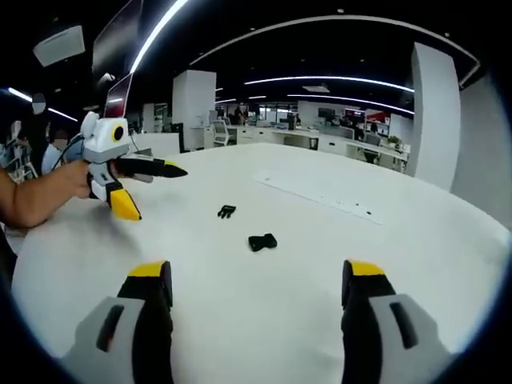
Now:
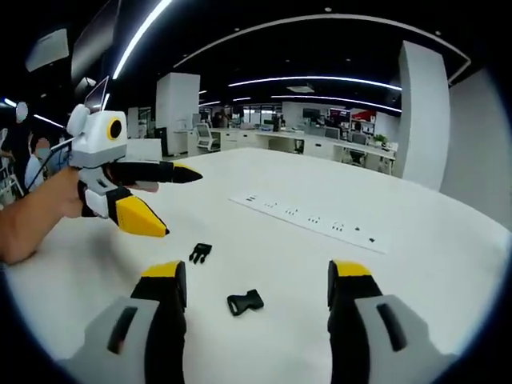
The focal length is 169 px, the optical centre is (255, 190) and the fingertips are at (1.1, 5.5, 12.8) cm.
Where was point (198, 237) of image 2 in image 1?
[222, 203]
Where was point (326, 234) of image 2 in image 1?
[333, 207]
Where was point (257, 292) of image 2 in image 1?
[272, 235]
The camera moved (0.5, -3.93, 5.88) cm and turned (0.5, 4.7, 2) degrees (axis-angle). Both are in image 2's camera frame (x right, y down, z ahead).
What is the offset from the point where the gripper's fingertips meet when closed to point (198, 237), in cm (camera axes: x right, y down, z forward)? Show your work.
Match in image 1: (222, 203)
Lens distortion: too large to triangulate
Estimated depth ≈ 22.1 cm
Right of the camera ≈ -8.0 cm
Down from the camera ≈ 6.5 cm
From the fingertips = (right, down, depth) - fingertips = (-8.0, 6.5, 22.1) - (1.1, 5.5, 12.8) = (-9.1, 1.0, 9.3) cm
Would the fingertips close on that exact spot? no
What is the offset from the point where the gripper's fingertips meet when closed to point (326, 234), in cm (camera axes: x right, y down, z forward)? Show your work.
Match in image 1: (333, 207)
Lens distortion: too large to triangulate
Estimated depth ≈ 23.3 cm
Right of the camera ≈ 10.6 cm
Down from the camera ≈ 6.5 cm
From the fingertips = (right, down, depth) - fingertips = (10.6, 6.5, 23.3) - (1.1, 5.5, 12.8) = (9.5, 1.0, 10.5) cm
Would the fingertips close on that exact spot? no
